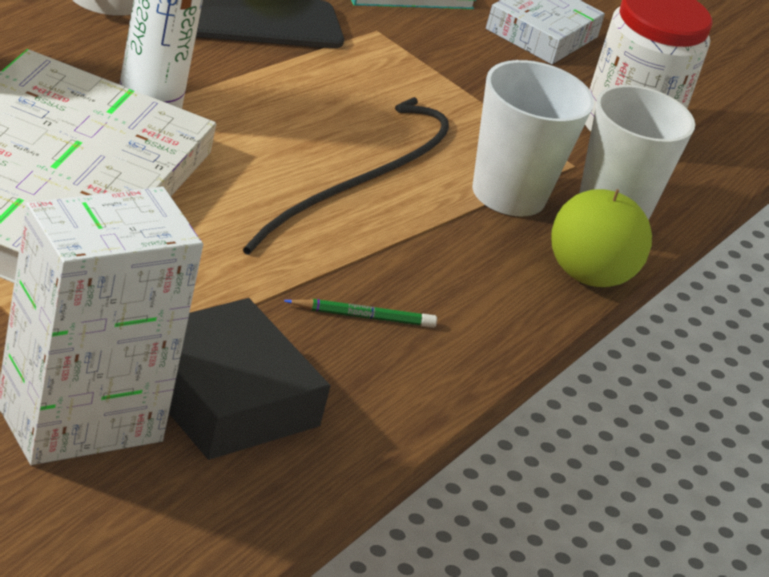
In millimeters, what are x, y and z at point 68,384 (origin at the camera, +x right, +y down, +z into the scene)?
(-201, 61, 1395)

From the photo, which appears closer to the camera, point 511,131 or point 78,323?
point 78,323

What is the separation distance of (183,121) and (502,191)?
263mm

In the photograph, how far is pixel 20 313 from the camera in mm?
1404

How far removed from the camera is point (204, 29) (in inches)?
74.77

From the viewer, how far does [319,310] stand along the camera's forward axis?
1622mm

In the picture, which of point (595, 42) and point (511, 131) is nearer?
point (511, 131)

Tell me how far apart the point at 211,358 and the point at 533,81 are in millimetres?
440

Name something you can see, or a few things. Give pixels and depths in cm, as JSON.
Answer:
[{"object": "box", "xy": [97, 322], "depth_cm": 137.3}, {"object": "cup", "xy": [635, 143], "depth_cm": 171.7}]

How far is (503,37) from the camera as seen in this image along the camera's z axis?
202.2 centimetres

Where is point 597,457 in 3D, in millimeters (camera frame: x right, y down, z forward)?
(250, 198, 2577)

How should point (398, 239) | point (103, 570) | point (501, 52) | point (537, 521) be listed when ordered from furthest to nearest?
point (537, 521) > point (501, 52) > point (398, 239) > point (103, 570)

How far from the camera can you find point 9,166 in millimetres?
1635

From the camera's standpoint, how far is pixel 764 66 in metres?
2.09

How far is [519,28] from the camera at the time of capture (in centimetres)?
200.8

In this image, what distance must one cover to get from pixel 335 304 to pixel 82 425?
26.6 cm

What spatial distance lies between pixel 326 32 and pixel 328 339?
1.410ft

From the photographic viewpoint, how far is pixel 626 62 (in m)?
1.86
